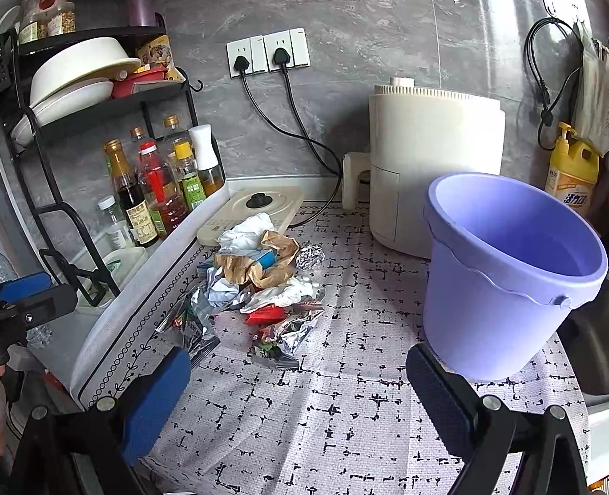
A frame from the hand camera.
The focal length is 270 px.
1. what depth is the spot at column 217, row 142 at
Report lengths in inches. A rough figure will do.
about 24 inches
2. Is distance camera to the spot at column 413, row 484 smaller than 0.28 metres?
yes
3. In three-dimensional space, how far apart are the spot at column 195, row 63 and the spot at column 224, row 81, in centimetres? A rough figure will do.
about 10 centimetres
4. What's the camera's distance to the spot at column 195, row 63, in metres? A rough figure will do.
about 0.50 metres
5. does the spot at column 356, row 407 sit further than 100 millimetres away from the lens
yes
